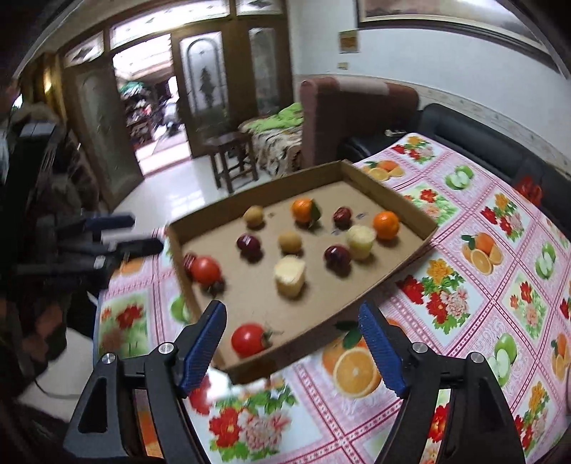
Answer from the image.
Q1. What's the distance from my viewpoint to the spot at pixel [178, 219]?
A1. About 0.9 feet

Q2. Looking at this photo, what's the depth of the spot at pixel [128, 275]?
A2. About 0.8 feet

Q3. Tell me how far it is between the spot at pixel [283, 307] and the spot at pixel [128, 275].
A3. About 0.7 feet

